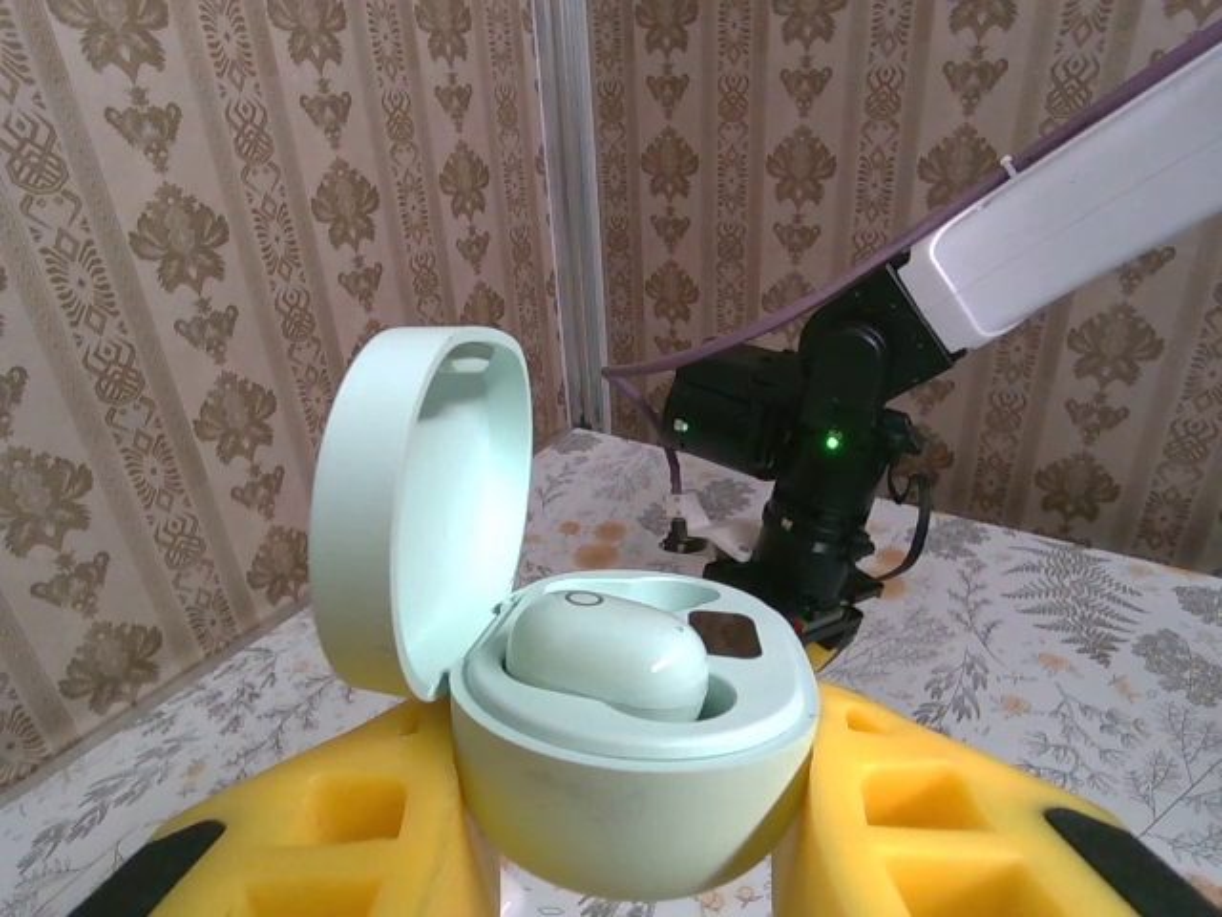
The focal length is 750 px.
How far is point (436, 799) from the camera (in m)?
0.067
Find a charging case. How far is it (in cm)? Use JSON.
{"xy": [604, 801], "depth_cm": 6.6}
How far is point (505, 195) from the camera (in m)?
0.767
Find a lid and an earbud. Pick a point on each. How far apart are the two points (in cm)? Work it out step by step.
Lid: pixel (422, 478), depth ≈ 9.2 cm
Earbud: pixel (625, 654), depth ≈ 7.4 cm
Difference across the image ≈ 3.0 cm
Depth difference = 9.2 − 7.4 = 1.8 cm
Total distance = √(difference across the image² + depth difference²) = √(3.0² + 1.8²) = 3.5 cm
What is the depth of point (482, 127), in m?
0.718
